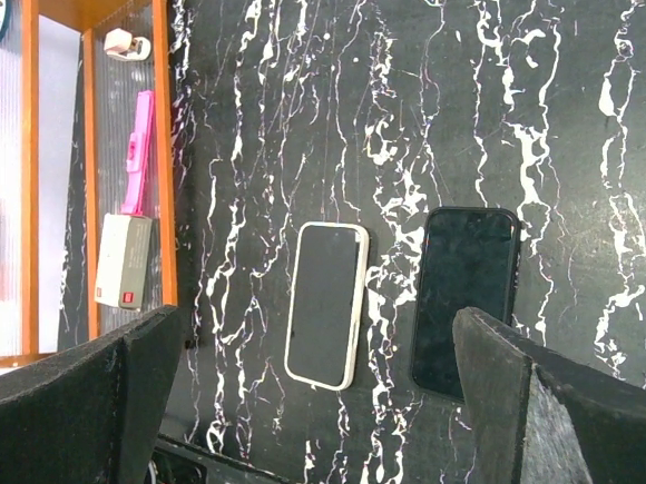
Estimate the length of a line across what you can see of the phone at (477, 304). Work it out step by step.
True size ≈ 7.4 cm
Endpoints: (418, 297), (511, 308)
Size in the image = √((511 - 418)² + (308 - 297)²) = 94 px
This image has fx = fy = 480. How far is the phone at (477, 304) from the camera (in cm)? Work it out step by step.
Distance = focal length × true size / size in the image = 480 × 7.4 / 94 = 37.8 cm
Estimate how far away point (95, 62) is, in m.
0.701
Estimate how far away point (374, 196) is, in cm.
43.9
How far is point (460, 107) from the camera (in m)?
0.398
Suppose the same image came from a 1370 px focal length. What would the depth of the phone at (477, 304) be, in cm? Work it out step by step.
Distance = focal length × true size / size in the image = 1370 × 7.4 / 94 = 107.9 cm
